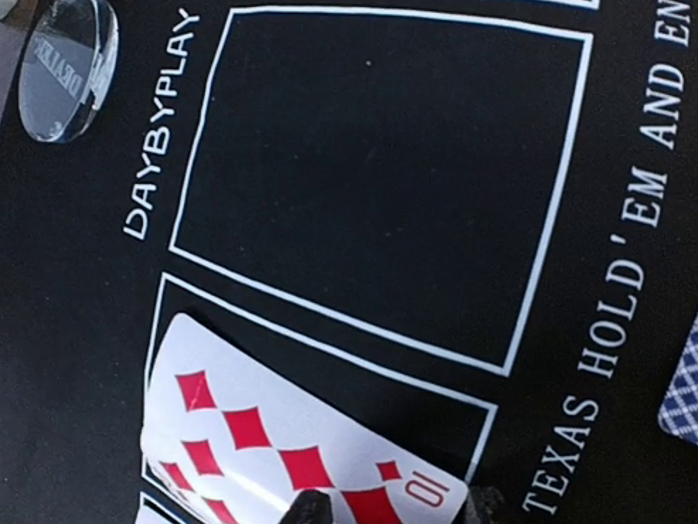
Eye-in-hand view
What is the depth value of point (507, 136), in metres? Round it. 0.09 metres
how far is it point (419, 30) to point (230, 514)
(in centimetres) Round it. 13 centimetres
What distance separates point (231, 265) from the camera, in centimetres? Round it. 12 centimetres
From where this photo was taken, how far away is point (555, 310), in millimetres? 83 millimetres
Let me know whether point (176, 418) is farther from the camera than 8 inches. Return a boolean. false
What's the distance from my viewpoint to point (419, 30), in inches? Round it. 4 inches
